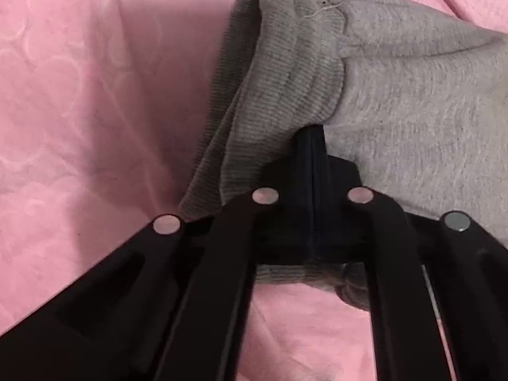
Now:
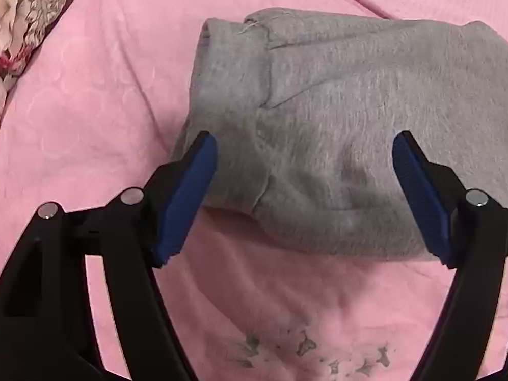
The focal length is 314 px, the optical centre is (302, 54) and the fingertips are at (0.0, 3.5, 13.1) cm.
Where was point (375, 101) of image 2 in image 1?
[449, 135]
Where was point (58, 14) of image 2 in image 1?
out of view
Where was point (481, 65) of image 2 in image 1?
out of view
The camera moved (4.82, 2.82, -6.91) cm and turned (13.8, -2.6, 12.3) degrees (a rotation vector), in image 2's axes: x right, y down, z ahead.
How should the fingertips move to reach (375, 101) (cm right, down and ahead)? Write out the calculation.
In image 1: (449, 135)
Lens distortion: too large to triangulate
Depth: about 19.4 cm
Right of the camera = (x - centre x) * depth / focal length = (375 - 302) * 19.4 / 314 = 4.5 cm
Down from the camera = (y - centre y) * depth / focal length = (101 - 54) * 19.4 / 314 = 2.9 cm
Offset = (right, down, depth) - fingertips = (4.5, 2.9, 19.4) - (0.0, 3.5, 13.1) = (4.5, -0.6, 6.3) cm
Between the fingers? no
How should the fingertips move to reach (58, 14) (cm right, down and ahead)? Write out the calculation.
In image 1: out of view, so can't triangulate
Depth: about 20.3 cm
Right of the camera: about -20.5 cm
Down from the camera: about -3.4 cm
Offset = (right, down, depth) - fingertips = (-20.5, -3.4, 20.3) - (0.0, 3.5, 13.1) = (-20.5, -6.9, 7.2) cm
Between the fingers? no
